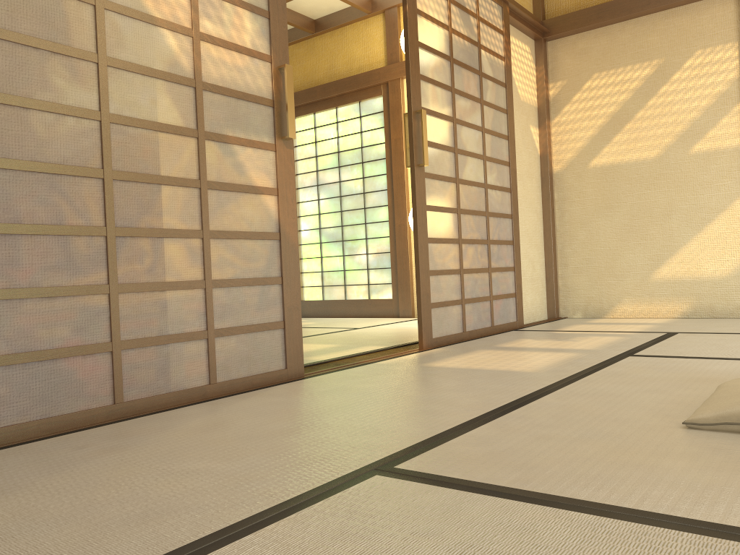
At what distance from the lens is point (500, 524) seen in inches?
40.5

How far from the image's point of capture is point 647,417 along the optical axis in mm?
1690

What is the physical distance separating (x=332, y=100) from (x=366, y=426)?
5225 mm

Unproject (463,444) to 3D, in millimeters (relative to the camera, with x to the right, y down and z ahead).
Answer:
(220, 394, 1509)

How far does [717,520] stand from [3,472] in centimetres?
146

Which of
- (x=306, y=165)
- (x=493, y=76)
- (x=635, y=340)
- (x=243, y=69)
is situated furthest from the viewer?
(x=306, y=165)

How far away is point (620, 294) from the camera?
4885mm

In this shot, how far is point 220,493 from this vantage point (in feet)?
4.08

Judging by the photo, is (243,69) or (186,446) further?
(243,69)

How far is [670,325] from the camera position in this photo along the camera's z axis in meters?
4.06

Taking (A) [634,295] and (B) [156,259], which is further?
(A) [634,295]

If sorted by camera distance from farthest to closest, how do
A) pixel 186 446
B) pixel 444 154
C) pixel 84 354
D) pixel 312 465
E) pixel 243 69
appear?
1. pixel 444 154
2. pixel 243 69
3. pixel 84 354
4. pixel 186 446
5. pixel 312 465

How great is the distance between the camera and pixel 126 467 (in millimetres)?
1457

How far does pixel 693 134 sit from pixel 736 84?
1.33ft

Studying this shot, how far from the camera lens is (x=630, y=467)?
4.20 ft

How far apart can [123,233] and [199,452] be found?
84 centimetres

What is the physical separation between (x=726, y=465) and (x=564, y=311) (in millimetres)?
3973

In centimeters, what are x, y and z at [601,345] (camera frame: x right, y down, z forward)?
(116, 34, 322)

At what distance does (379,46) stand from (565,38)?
71.6 inches

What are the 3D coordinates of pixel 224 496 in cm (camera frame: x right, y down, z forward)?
(-28, 42, 122)

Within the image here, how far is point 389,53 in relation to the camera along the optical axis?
19.7ft

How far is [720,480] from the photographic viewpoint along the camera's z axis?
3.87 ft

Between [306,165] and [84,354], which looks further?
[306,165]
